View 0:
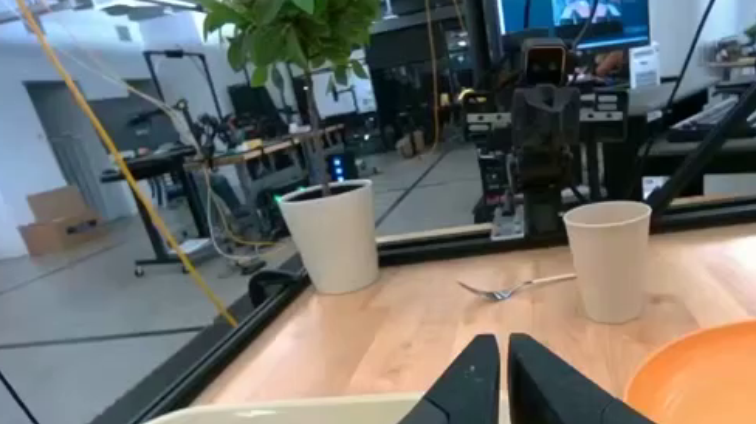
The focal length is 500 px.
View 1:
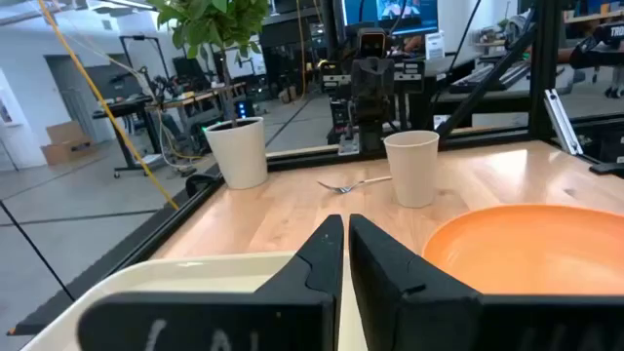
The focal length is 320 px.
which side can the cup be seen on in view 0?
Right

